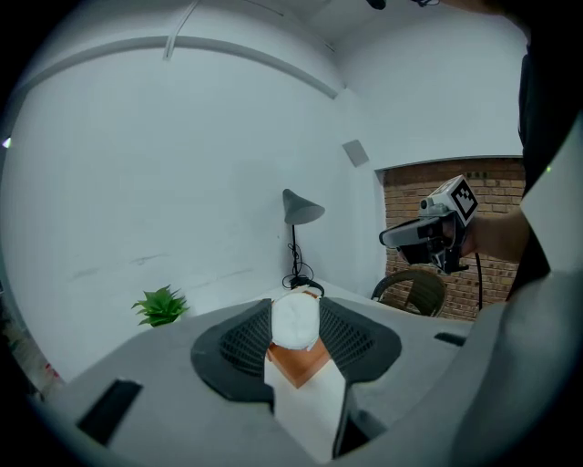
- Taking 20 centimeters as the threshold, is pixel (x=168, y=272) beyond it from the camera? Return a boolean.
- True
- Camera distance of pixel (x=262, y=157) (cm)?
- Around 60.3 centimeters.
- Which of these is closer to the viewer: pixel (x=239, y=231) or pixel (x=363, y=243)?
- Pixel (x=239, y=231).
